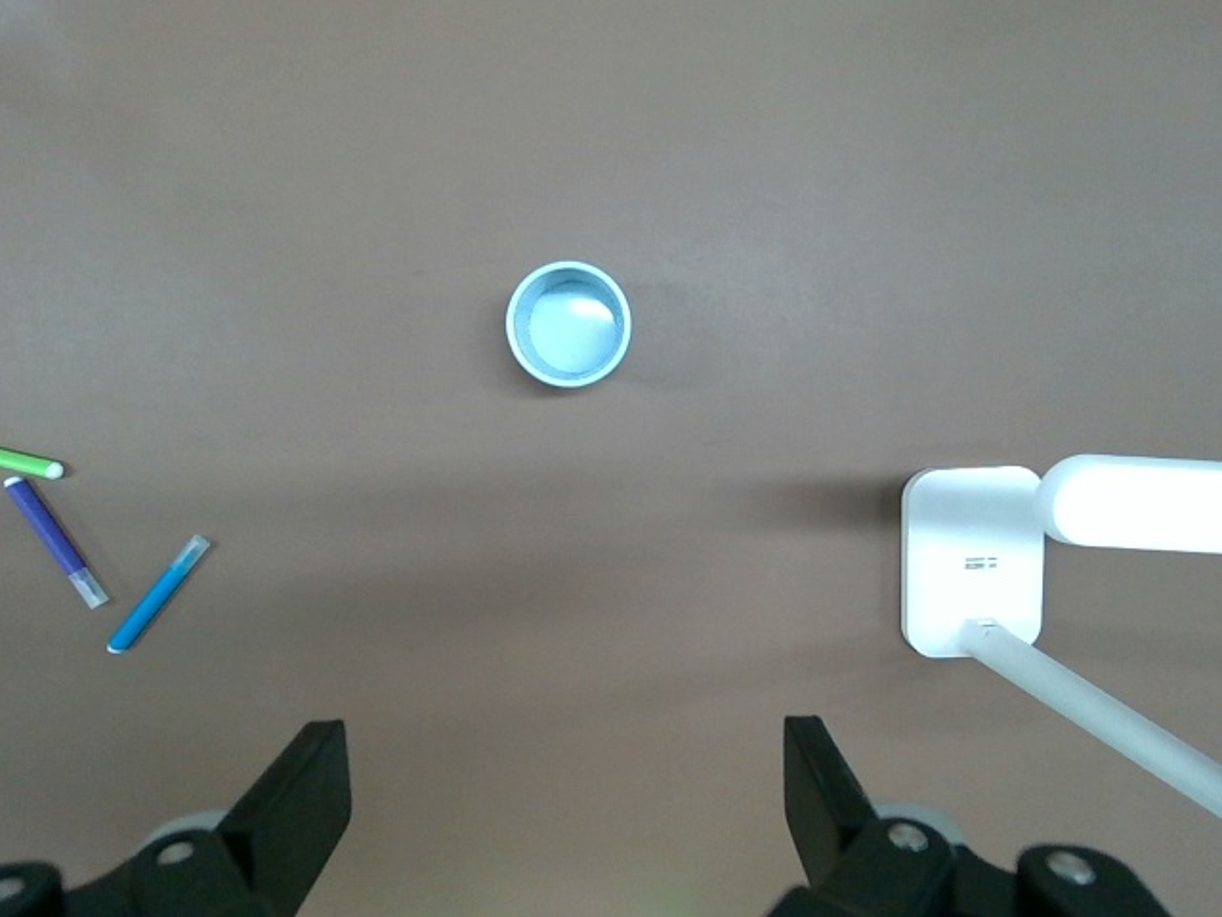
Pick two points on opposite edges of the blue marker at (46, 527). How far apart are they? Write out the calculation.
Physical span ≈ 13.1 cm
Edges: (12, 478), (100, 603)
Apparent span = √((100 - 12)² + (603 - 478)²) = 153 px
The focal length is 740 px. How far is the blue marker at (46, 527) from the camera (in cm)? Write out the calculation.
Depth = focal length × physical span / apparent span = 740 × 13.1 / 153 = 63.4 cm
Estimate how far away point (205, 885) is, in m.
0.095
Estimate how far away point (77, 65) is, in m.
0.606
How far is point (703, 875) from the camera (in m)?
0.691
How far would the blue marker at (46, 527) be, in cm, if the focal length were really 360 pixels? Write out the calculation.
Depth = focal length × physical span / apparent span = 360 × 13.1 / 153 = 30.8 cm
